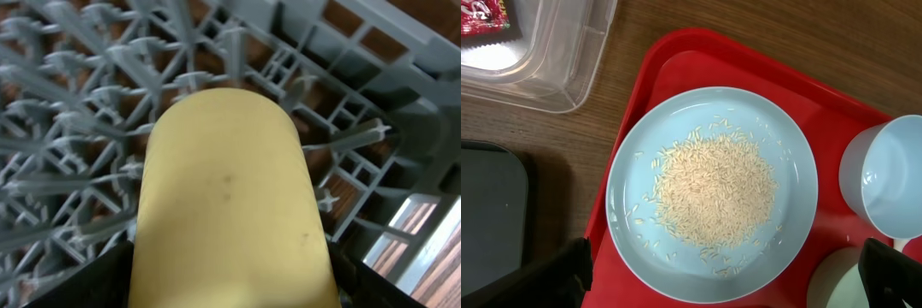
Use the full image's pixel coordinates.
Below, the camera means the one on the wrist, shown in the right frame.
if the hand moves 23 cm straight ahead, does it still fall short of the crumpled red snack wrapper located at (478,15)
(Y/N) N.
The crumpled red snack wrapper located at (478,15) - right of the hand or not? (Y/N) N.
